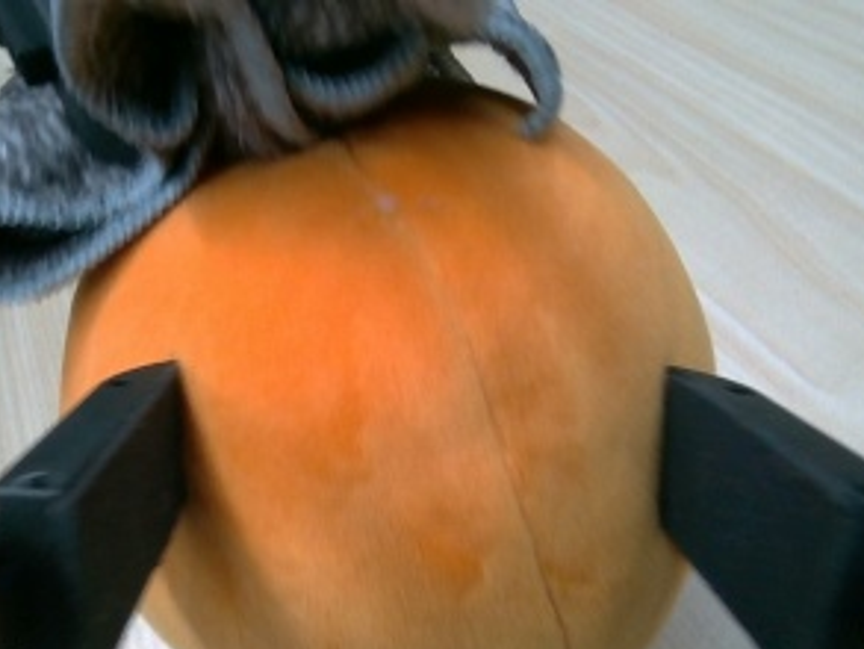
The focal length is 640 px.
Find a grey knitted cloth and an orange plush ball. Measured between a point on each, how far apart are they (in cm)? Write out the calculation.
Grey knitted cloth: at (25, 210), depth: about 10.4 cm
Orange plush ball: at (408, 290), depth: about 9.1 cm
Gap across the image: about 6.3 cm
Depth gap = 10.4 - 9.1 = 1.3 cm
Total distance = sqrt(gap across the image^2 + depth gap^2) = sqrt(6.3^2 + 1.3^2) = 6.4 cm
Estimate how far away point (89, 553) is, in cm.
6.3
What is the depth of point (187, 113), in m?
0.101
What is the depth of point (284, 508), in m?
0.094
